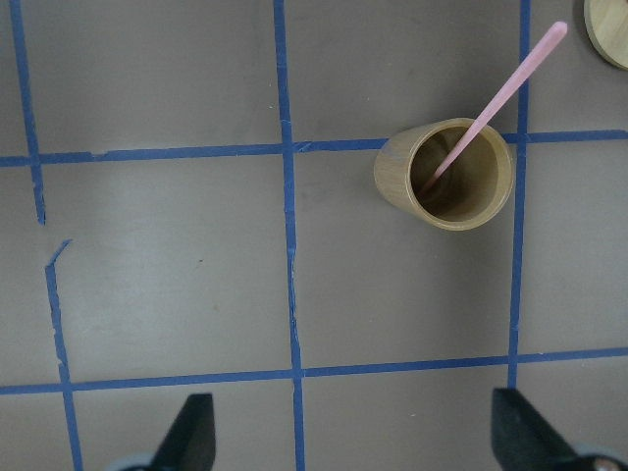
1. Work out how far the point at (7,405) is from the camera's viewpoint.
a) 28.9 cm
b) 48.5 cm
b
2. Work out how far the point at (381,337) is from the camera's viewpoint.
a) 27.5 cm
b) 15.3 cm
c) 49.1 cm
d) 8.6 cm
c
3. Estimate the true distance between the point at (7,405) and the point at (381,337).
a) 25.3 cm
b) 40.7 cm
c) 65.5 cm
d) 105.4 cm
b
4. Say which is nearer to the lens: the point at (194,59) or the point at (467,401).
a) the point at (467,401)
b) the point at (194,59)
b
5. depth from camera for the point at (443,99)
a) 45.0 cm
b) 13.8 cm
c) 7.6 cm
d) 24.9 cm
a
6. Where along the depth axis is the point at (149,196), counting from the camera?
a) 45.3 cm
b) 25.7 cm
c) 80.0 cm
a
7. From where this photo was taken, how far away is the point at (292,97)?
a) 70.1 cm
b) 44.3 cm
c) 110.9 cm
b
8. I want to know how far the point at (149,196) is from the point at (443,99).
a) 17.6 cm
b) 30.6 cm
b
